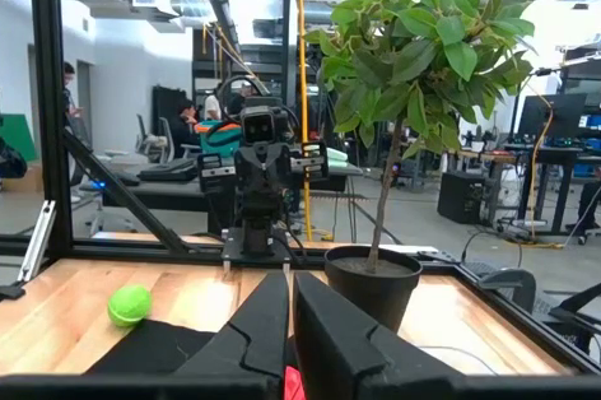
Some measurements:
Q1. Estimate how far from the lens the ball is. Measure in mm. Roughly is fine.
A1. In camera coordinates, the ball has a depth of 514 mm.

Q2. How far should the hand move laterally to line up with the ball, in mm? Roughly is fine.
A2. The horizontal offset in the image from the tool tip to the ball is 168 mm left.

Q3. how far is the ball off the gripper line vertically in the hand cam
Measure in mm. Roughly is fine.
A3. In the tool frame, the up-or-down offset from the tool line to the ball is 224 mm down.

